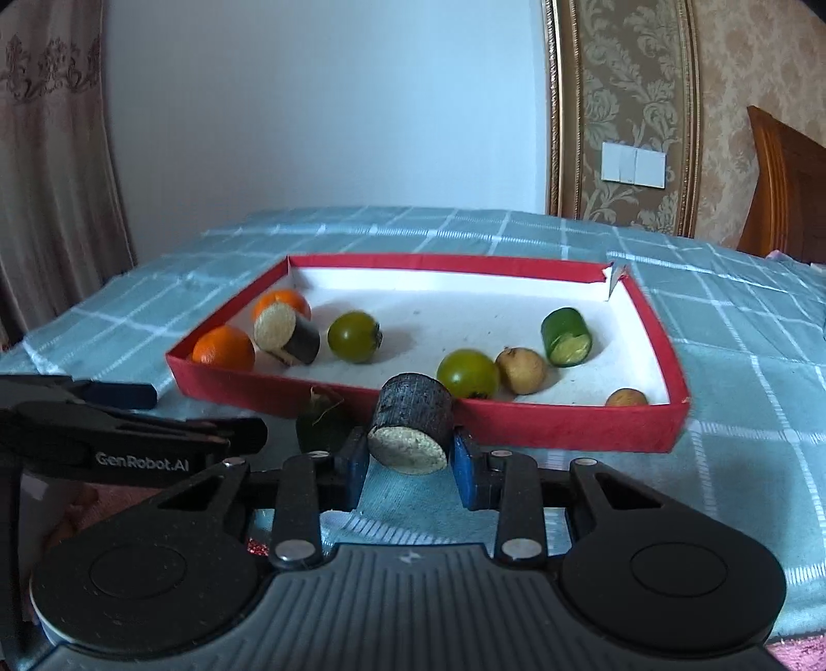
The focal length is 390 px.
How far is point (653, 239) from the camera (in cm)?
49.7
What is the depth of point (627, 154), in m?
0.70
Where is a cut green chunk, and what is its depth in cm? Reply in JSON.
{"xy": [566, 336], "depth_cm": 22.8}
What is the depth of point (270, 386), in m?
0.20
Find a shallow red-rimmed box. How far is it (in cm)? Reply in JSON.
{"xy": [434, 304], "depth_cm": 32.6}
